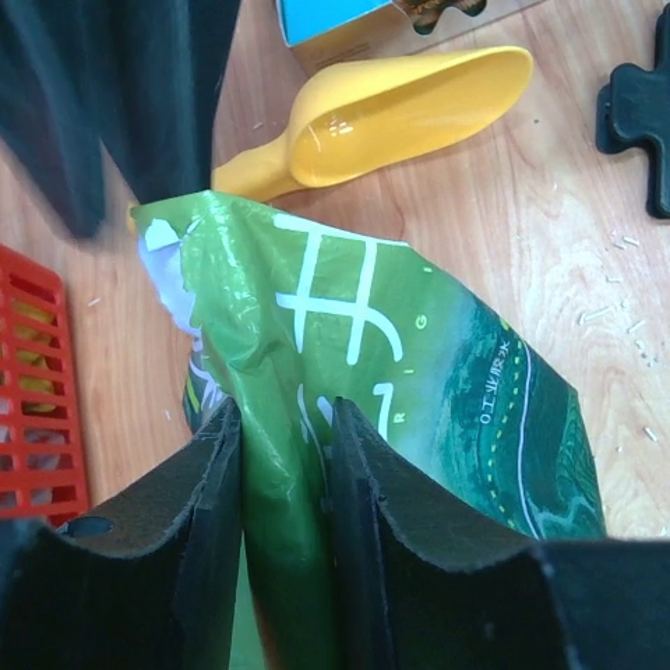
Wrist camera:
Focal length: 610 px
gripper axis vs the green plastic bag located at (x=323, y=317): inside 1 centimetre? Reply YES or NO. NO
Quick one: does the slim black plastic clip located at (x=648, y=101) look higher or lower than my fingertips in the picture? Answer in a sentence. In the picture, the slim black plastic clip located at (x=648, y=101) appears higher than the fingertips.
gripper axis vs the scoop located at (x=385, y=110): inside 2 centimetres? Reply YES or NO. NO
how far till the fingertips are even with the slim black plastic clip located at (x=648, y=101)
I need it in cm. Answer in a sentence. In the gripper's forward direction, the gap from the tips to the slim black plastic clip located at (x=648, y=101) measures 17.6 centimetres.
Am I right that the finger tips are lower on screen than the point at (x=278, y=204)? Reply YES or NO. YES.
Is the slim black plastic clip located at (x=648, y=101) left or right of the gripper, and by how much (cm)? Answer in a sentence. The side offset from the fingertips to the slim black plastic clip located at (x=648, y=101) works out to 16.1 centimetres to the right.
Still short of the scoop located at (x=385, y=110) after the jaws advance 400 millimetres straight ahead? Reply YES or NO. NO
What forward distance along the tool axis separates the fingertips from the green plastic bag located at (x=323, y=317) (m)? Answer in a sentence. The approach depth from the fingertips to the green plastic bag located at (x=323, y=317) is about 0.007 metres.
